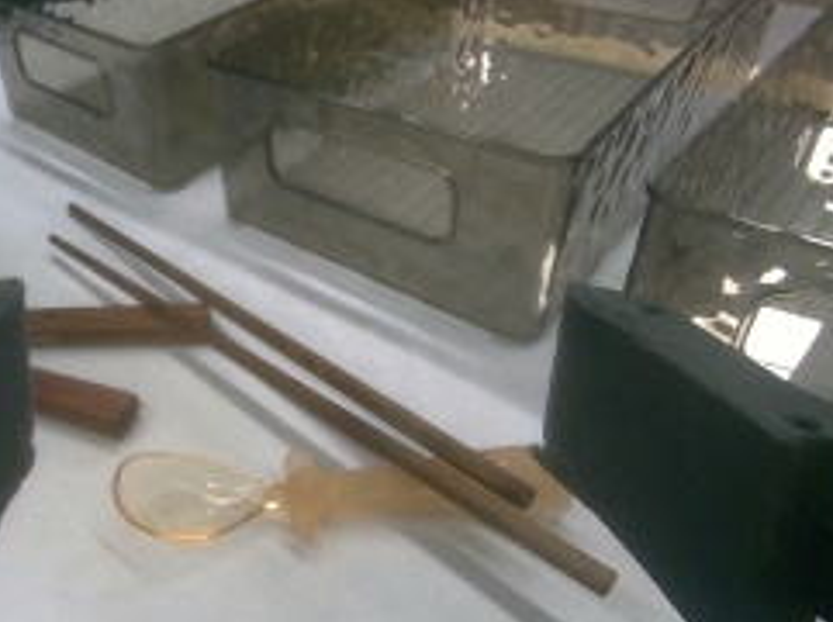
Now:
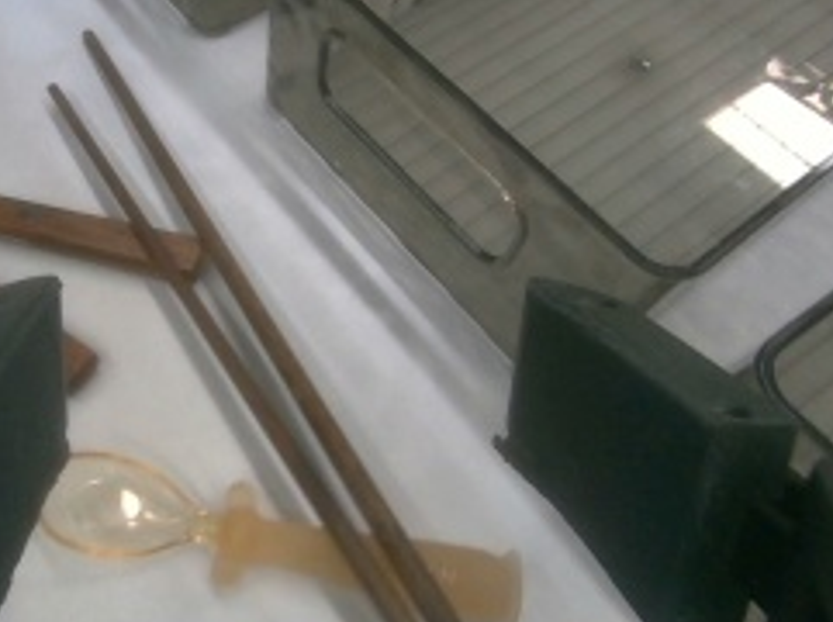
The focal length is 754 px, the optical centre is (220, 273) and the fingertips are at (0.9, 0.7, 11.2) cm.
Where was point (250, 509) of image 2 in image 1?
[309, 467]
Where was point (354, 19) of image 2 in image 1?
[288, 98]
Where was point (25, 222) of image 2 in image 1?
[51, 322]
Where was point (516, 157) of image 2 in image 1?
[433, 133]
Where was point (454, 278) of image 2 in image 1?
[417, 282]
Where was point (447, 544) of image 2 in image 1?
[491, 445]
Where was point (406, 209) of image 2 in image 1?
[360, 236]
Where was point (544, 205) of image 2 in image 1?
[465, 163]
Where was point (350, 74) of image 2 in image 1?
[293, 150]
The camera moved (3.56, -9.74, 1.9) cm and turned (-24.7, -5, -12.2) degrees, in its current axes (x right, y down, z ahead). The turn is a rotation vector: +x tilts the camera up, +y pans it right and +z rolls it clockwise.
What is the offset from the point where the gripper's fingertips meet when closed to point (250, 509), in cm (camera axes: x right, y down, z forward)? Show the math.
Same point in image 1: (309, 467)
Lens distortion: small
With the camera's turn undone = (309, 467) rotated by (24.7, 5, 12.2) degrees = (366, 161)
Shift in y = 161 - 509 = -348 px
Pixels from centre = 161 - 273 = -112 px
Depth = (focal length * move down - pixels from centre * move ahead) / shift = (754 * (-9.74) - (-112) * 1.9) / (-348) = (-7343.96 - (-212.8)) / (-348) = -7131.16 / (-348) = 20.5 cm
Right of the camera = (x - centre x) * depth / focal length = (250 - 220) * 20.5 / 754 = 0.8 cm
Down from the camera = (y - centre y) * depth / focal length = (509 - 273) * 20.5 / 754 = 6.4 cm
From the fingertips = (right, down, depth) - fingertips = (0.8, 6.4, 20.5) - (0.9, 0.7, 11.2) = (-0.1, 5.7, 9.3) cm
Between the fingers? no
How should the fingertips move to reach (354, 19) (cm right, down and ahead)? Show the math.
Same point in image 1: (288, 98)
Lens distortion: small
With the camera's turn undone = (288, 98) rotated by (24.7, 5, 12.2) degrees = (464, -281)
Shift in y = -281 - 19 = -300 px
Pixels from centre = -281 - 273 = -554 px
Depth = (focal length * move down - pixels from centre * move ahead) / shift = (754 * (-9.74) - (-554) * 1.9) / (-300) = (-7343.96 - (-1052.6)) / (-300) = -6291.36 / (-300) = 21.0 cm
Right of the camera = (x - centre x) * depth / focal length = (354 - 220) * 21.0 / 754 = 3.7 cm
Down from the camera = (y - centre y) * depth / focal length = (19 - 273) * 21.0 / 754 = -7.1 cm
From the fingertips = (right, down, depth) - fingertips = (3.7, -7.1, 21.0) - (0.9, 0.7, 11.2) = (2.8, -7.8, 9.8) cm
Between the fingers? no
